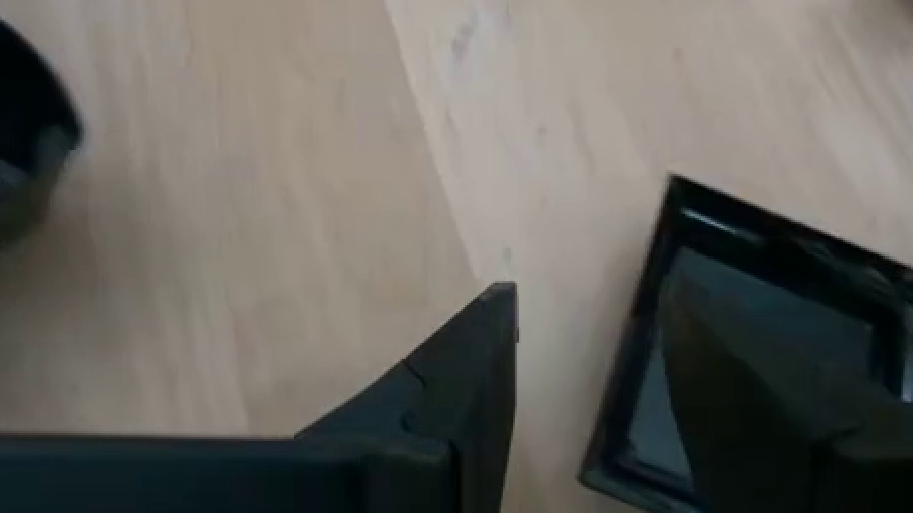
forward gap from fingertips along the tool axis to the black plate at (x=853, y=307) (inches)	1.0
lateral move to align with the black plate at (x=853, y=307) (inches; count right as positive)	2.4
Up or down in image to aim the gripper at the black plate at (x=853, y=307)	down
